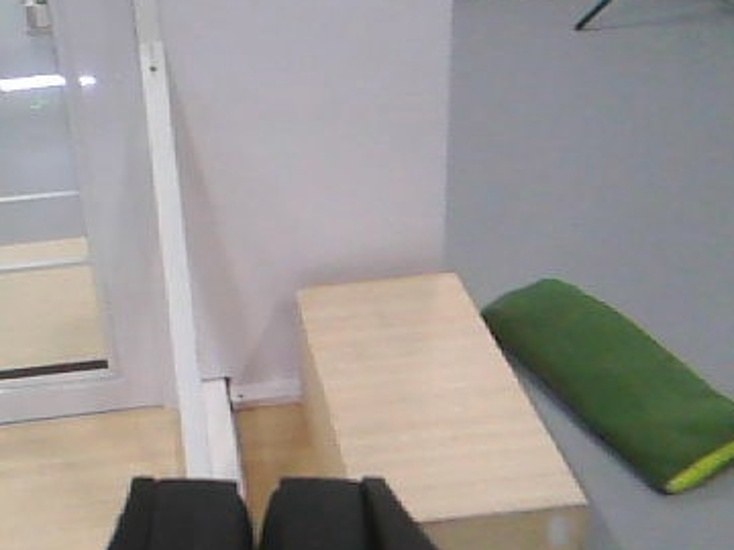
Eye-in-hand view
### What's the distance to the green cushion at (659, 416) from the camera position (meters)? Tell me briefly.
The depth of the green cushion at (659, 416) is 1.638 m.

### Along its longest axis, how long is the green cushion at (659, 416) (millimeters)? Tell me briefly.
At its longest, the green cushion at (659, 416) measures roughly 495 mm.

